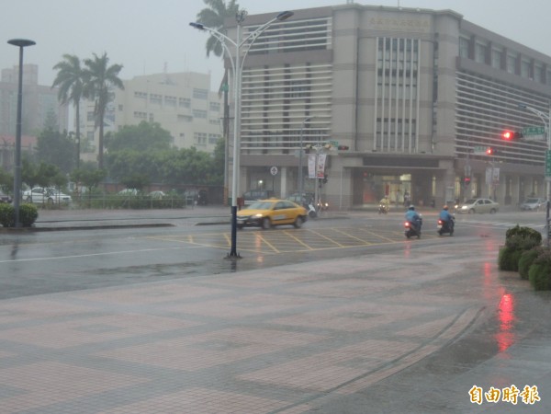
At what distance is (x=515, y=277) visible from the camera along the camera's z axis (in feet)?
58.8

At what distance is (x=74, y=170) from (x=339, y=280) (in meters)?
43.3

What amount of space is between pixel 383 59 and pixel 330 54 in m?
5.24

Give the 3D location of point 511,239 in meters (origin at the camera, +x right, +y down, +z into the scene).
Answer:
(6.17, 0.85, 19.34)

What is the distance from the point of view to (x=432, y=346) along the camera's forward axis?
9727mm

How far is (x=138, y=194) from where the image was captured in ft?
191

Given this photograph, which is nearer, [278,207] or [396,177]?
[278,207]

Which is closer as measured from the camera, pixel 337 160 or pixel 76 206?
pixel 76 206

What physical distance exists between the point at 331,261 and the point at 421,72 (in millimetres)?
54506

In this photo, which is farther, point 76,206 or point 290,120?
point 290,120

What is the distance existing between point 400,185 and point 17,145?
1970 inches

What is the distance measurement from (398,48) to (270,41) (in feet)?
41.7

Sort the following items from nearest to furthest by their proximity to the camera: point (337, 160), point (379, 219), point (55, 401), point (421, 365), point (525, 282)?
point (55, 401), point (421, 365), point (525, 282), point (379, 219), point (337, 160)

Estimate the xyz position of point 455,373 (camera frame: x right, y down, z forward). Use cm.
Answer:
(197, 183, 812)

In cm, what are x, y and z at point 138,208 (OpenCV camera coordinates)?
(-1069, 11, 5769)

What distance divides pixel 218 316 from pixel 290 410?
536 centimetres

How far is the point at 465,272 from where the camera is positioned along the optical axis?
62.6ft

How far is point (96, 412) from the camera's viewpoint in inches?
265

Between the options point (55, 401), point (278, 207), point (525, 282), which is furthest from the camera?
point (278, 207)

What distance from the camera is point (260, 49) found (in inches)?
2960

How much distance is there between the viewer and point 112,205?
56.4 meters

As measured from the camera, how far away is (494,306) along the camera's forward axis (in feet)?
42.6

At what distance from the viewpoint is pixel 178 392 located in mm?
7422
